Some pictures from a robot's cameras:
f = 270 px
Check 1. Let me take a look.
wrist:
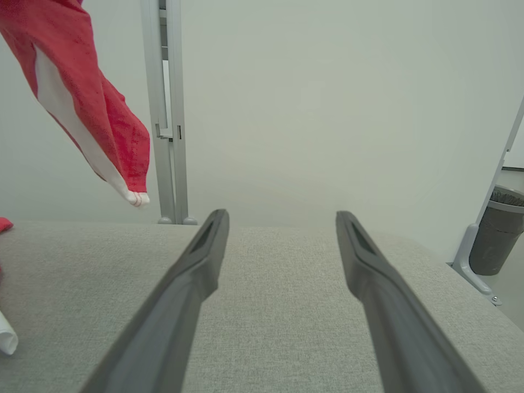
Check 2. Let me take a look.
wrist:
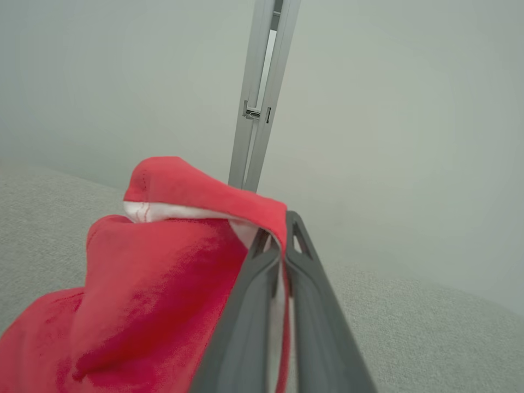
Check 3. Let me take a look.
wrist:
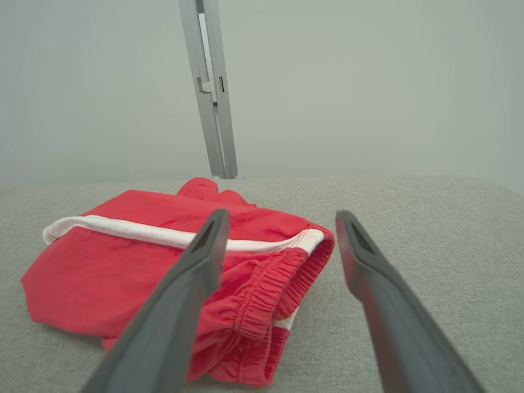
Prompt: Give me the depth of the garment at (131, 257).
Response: It's about 23.4 centimeters away.

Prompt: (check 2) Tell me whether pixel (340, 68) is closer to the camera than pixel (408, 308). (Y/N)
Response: N

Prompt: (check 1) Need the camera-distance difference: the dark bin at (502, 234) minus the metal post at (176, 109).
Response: Around 23.3 centimeters deeper.

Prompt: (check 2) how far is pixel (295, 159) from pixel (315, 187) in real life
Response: approx 8.6 centimeters

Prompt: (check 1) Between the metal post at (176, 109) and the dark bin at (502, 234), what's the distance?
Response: Approximately 116.0 centimeters.

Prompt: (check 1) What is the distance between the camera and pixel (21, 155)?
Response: It's about 69.4 centimeters away.

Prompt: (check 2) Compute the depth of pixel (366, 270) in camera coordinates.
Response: Estimated at 38.9 centimeters.

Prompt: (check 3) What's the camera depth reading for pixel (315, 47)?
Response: 60.7 centimeters.

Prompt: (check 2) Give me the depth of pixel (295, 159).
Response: Depth: 62.7 centimeters.

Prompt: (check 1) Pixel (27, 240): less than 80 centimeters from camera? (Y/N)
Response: Y

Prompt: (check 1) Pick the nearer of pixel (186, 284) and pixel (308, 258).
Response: Pixel (186, 284) sits closer.

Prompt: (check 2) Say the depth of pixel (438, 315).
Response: I'd estimate 33.0 centimeters.

